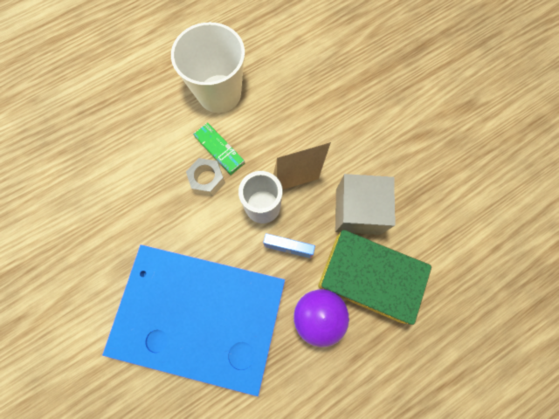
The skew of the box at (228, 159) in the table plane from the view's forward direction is 43 degrees.
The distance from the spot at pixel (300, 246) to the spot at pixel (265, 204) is 0.07 metres.
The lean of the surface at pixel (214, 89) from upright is 9 degrees.
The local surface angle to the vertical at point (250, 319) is 90 degrees.
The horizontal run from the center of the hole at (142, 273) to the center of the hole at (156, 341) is 0.07 metres.
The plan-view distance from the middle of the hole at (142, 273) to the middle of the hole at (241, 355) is 0.14 metres.
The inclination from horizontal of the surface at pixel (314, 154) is 90 degrees.
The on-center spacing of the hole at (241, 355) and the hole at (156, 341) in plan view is 0.09 metres.
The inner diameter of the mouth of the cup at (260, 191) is 0.04 metres.
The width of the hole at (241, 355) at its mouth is 0.03 metres.
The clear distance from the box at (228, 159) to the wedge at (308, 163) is 0.04 metres.
